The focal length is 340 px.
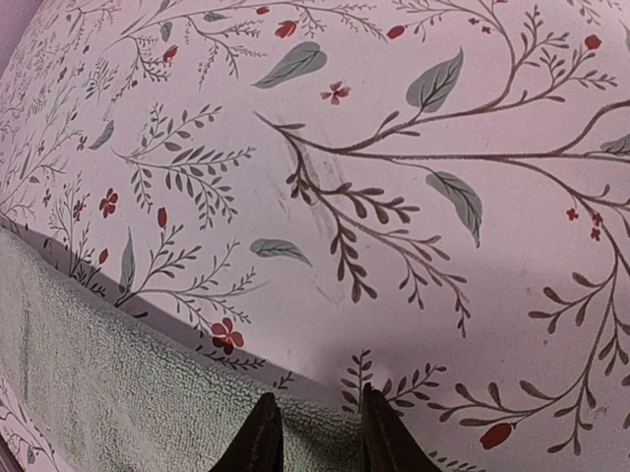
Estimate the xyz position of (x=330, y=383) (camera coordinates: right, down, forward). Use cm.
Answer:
(0.4, 5.0, 10.4)

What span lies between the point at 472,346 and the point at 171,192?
0.444 feet

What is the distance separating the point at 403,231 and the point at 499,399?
2.48 inches

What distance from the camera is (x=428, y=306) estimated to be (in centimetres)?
9.8

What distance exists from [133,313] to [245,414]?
0.246 ft

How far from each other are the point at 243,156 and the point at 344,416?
104mm

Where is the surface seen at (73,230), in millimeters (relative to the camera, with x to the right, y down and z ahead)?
(-150, -2, 170)

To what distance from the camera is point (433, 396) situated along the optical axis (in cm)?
9.2

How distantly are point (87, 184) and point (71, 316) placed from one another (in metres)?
0.081

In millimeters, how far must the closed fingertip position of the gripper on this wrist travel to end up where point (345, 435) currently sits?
15

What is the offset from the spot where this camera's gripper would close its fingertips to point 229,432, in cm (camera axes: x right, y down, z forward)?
(-3.4, 2.2, 1.4)

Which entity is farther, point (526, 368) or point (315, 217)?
point (315, 217)

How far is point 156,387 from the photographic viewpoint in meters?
0.119

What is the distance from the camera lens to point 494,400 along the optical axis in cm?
8.5

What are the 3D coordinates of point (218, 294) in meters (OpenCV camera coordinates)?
(-0.038, 0.023, 0.124)

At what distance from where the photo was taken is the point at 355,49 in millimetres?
122

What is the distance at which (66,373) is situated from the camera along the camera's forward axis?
0.494 feet

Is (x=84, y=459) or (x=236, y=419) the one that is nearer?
(x=236, y=419)

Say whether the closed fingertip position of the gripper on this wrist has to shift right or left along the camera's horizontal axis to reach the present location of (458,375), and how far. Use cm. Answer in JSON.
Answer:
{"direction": "right", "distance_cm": 4.2}

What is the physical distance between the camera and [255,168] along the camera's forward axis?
12.8cm

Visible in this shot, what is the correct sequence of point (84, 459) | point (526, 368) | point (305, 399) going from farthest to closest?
point (84, 459) > point (305, 399) > point (526, 368)

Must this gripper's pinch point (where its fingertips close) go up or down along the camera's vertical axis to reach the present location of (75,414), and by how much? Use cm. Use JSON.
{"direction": "down", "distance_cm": 5.3}

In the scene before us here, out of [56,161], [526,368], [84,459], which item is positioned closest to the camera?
[526,368]

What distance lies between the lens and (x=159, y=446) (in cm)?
11.6

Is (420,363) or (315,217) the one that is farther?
(315,217)

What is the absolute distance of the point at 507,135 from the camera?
0.319ft

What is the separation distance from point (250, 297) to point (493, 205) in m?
0.089
